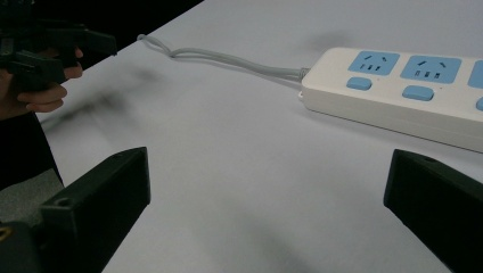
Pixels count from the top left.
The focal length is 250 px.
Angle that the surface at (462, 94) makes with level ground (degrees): 0
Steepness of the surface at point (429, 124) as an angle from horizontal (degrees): 86
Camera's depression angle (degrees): 43
